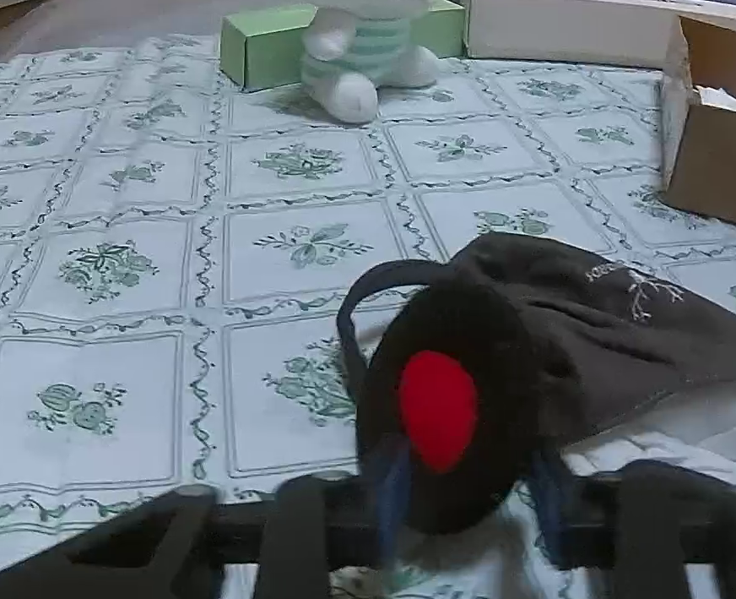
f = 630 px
Q: How far back from the lens is pixel 647,352? Use a full sentence.
A: By my estimate, pixel 647,352 is 0.181 m from the camera.
Q: What's the range from the camera to pixel 643,307? Use a full sentence.
A: Seen from the camera, pixel 643,307 lies at a depth of 0.204 m.
Q: Taking depth into account, what's the distance between pixel 643,307 and pixel 616,225? Tell me briefly.
A: Straight-line distance, pixel 643,307 to pixel 616,225: 0.109 m.
Q: what is the distance from camera to pixel 96,76 minus the distance to pixel 448,345
Use a full sentence.
A: Taking pixel 448,345 as the reference, pixel 96,76 is farther away by 0.311 m.
Q: From the camera, how far is pixel 130,471? Use a full sentence.
A: Pixel 130,471 is at a depth of 0.194 m.
Q: Is pixel 616,225 or pixel 194,309 the nearer one? Use a full sentence.
A: Weighing pixel 616,225 against pixel 194,309 for camera distance, the nearer is pixel 194,309.
Q: How much distance lies between pixel 130,471 and pixel 96,76, point to point? Use a full sentence.
A: The distance from pixel 130,471 to pixel 96,76 is 0.409 m.
